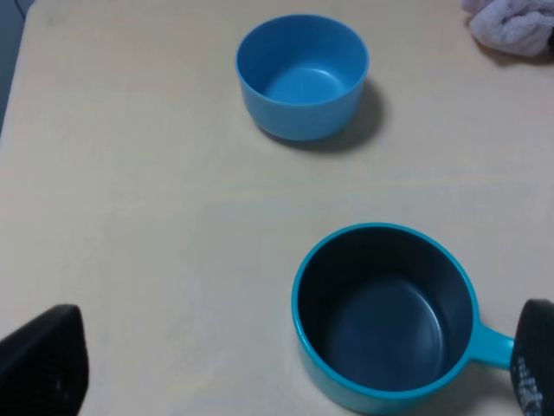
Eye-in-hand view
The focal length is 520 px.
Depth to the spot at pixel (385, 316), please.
Around 0.384 m
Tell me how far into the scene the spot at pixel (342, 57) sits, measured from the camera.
Around 0.491 m
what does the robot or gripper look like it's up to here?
It seems to be reaching for or handling the teal cup with the dark inside.
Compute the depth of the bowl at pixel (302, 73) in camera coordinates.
Around 0.508 m
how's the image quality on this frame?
A bit soft, but evenly lit.
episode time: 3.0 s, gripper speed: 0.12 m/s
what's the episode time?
The episode time is 3.0 s.
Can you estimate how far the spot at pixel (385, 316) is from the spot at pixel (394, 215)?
Around 0.086 m
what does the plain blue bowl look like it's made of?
It looks like it's made of plastic.
